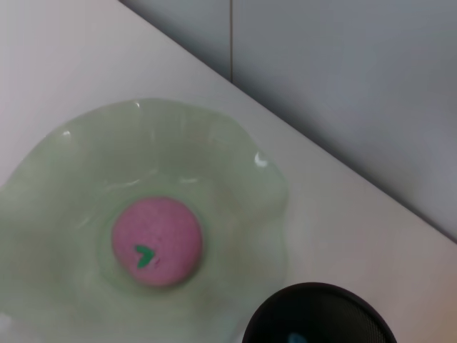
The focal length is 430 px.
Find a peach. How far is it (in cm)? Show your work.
Location: (157, 241)
Opposite edges: (126, 208), (191, 273)
Apparent size = sqrt((191 - 126)**2 + (273 - 208)**2) = 92 px
True size ~ 6.8 cm
Depth = focal length * true size / apparent size = 430 * 6.8 / 92 = 31.8 cm
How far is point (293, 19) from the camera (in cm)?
35.5
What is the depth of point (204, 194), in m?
0.381
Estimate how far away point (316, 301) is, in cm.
24.3
